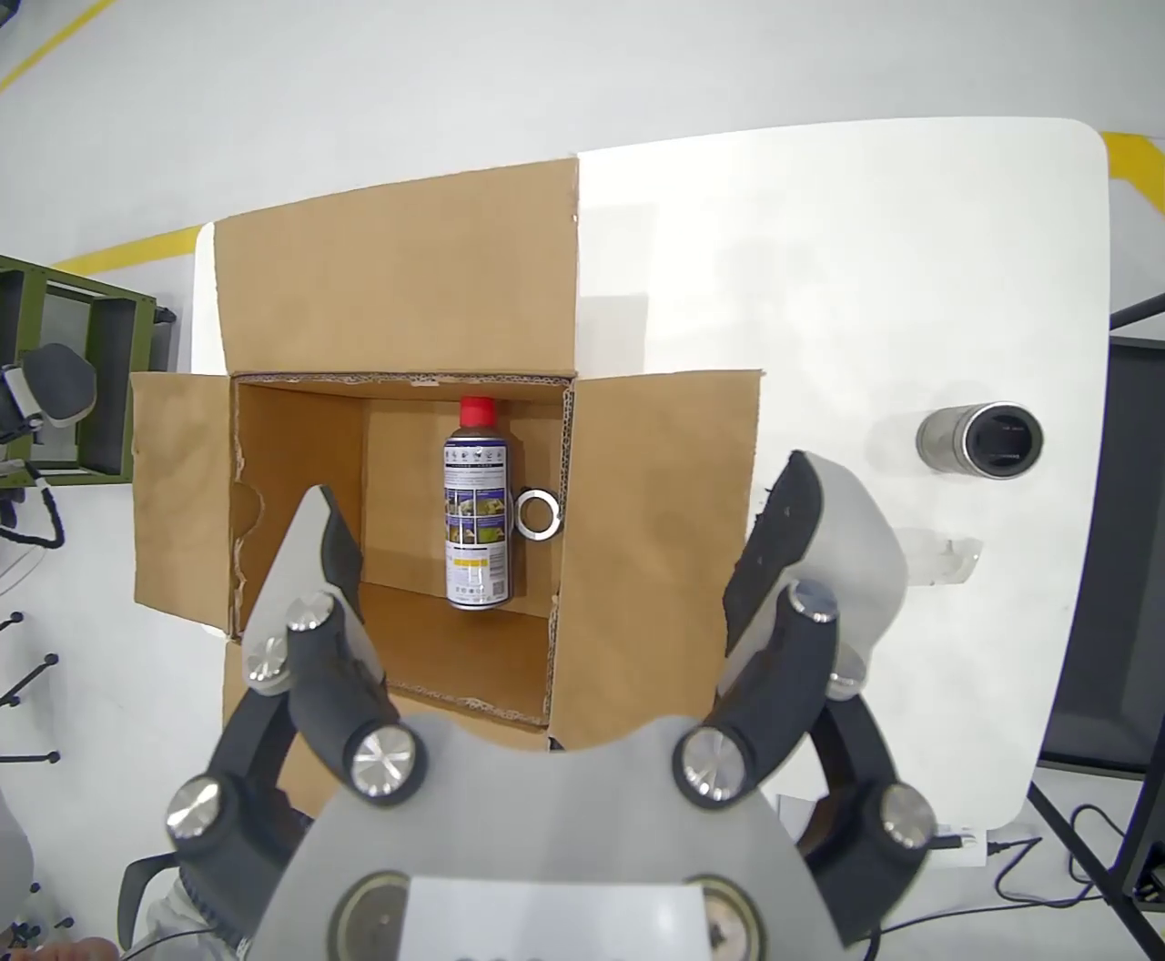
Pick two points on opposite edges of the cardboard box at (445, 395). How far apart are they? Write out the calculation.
Actual size ≈ 35.4 cm
Endpoints: (414, 700), (469, 172)
Apparent size = √((469 - 414)² + (700 - 172)²) = 531 px
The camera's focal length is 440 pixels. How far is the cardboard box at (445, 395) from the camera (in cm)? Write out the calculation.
Distance from the camera = focal length · actual size / apparent size = 440 · 35.4 / 531 = 29.3 cm
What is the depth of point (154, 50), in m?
1.674
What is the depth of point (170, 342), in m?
1.549
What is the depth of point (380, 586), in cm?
49.8
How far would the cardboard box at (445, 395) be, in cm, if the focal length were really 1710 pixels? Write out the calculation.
Distance from the camera = focal length · actual size / apparent size = 1710 · 35.4 / 531 = 114.0 cm
